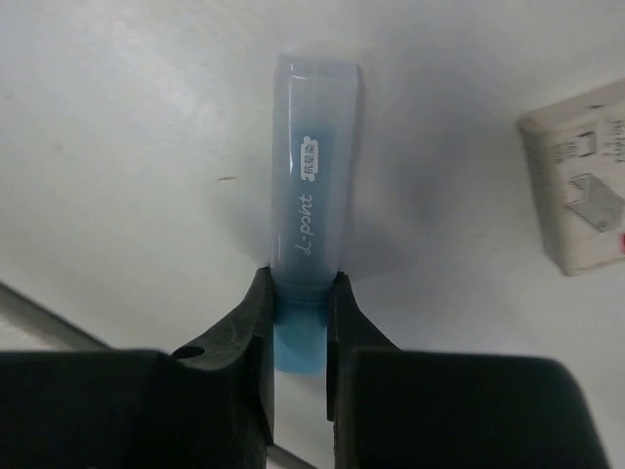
- depth check: the spot at (x=232, y=297) vs the spot at (x=291, y=246), which is farther
Use a full sentence.
- Depth comparison of the spot at (x=232, y=297) and the spot at (x=291, y=246): the farther is the spot at (x=232, y=297).
- What depth does the camera see the spot at (x=586, y=395) at? Use a full sentence.
- The camera is separated from the spot at (x=586, y=395) by 3.1 cm.
- Give me the range from the camera to the spot at (x=557, y=218). Use a full sentence.
- From the lens, the spot at (x=557, y=218) is about 11.6 cm away.
- Which one is more distant from the lens: the spot at (x=585, y=232) or the spot at (x=592, y=338)? Use a full sentence.
- Measured from the camera, the farther of the spot at (x=585, y=232) and the spot at (x=592, y=338) is the spot at (x=592, y=338).
- distance from camera to the spot at (x=162, y=66)? Use a full sentence.
- Looking through the camera, the spot at (x=162, y=66) is about 11.3 cm away.
